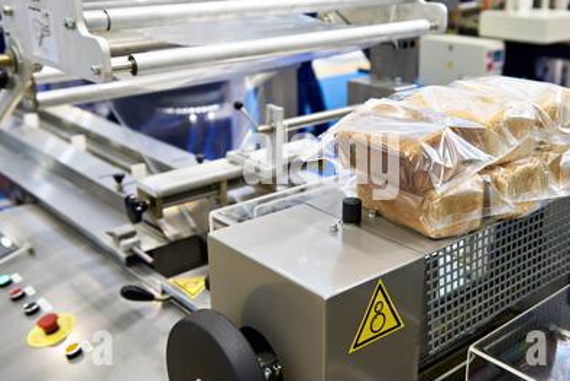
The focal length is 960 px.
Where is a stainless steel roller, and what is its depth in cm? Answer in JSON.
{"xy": [243, 9], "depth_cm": 204.3}
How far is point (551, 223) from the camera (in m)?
1.769
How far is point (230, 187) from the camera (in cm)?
232.4
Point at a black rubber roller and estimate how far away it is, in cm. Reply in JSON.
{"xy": [210, 351], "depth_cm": 145.3}
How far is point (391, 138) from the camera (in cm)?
158.3
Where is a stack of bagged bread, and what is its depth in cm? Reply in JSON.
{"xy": [475, 152], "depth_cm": 160.2}
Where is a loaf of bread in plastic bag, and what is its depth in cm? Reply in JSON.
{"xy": [410, 147], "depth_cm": 155.9}
